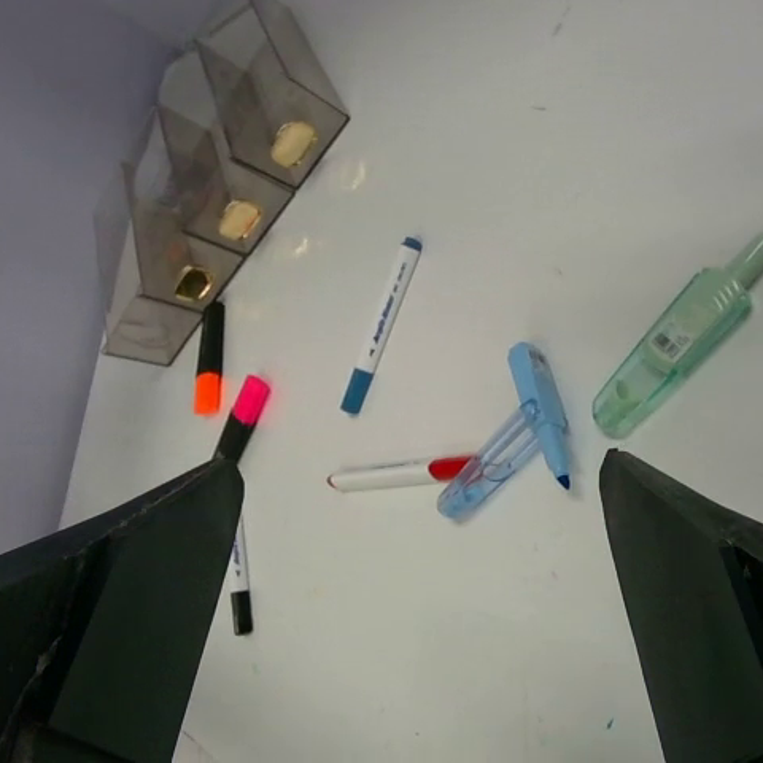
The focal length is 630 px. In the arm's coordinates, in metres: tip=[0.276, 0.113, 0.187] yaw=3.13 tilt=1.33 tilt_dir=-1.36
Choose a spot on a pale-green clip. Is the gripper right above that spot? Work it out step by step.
Pale-green clip: at (671, 344)
Where the gripper would land: (690, 535)
Offset right in the picture: about 0.011 m (measured in the arm's xy plane; from this camera angle, the point appears left of the landing spot)
Offset up in the picture: about 0.077 m
Picture right, in the arm's axes = (cos(yaw), sin(yaw)) = (cos(3.13), sin(3.13)) = (-1.000, 0.012)
Picture up, in the arm's axes = (-sin(yaw), cos(yaw)) = (-0.012, -1.000)
Move = offset right * picture right + offset up * picture up = 0.011 * (-1.000, 0.012) + 0.077 * (-0.012, -1.000) = (-0.012, -0.077) m
New position = tip + move = (0.276, 0.113) + (-0.012, -0.077) = (0.264, 0.036) m
Distance to move = sqrt((-0.012)^2 + (-0.077)^2) = 0.078 m
Lined up (within 0.02 m)? 0.078 >= 0.02, so no
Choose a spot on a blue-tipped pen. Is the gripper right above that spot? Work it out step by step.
Blue-tipped pen: at (380, 323)
Where the gripper would land: (690, 535)
Offset right in the picture: about -0.175 m
Offset up in the picture: about 0.153 m
Picture right, in the arm's axes = (cos(yaw), sin(yaw)) = (cos(3.13), sin(3.13)) = (-1.000, 0.012)
Picture up, in the arm's axes = (-sin(yaw), cos(yaw)) = (-0.012, -1.000)
Move = offset right * picture right + offset up * picture up = -0.175 * (-1.000, 0.012) + 0.153 * (-0.012, -1.000) = (0.173, -0.155) m
New position = tip + move = (0.276, 0.113) + (0.173, -0.155) = (0.449, -0.042) m
Distance to move = sqrt(0.173^2 + (-0.155)^2) = 0.232 m
Lined up (within 0.02 m)? 0.232 >= 0.02, so no
